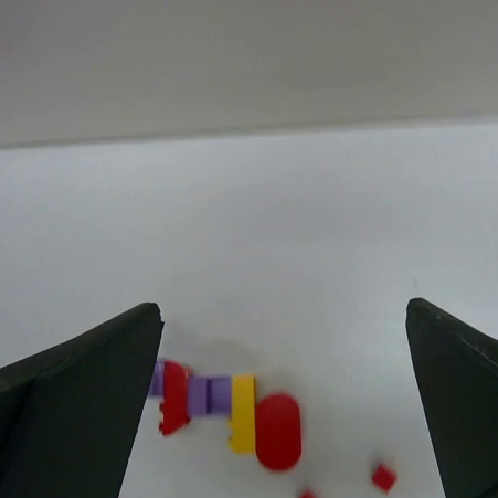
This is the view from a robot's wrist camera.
What's the remaining forward stroke to the small red plastic brick at (x=382, y=476) (centimetres)?
Answer:
0.7 cm
Estimate the left/right move needed to align the gripper with the small red plastic brick at (x=382, y=476). Report lengths in centimetres.
Answer:
right by 7.6 cm
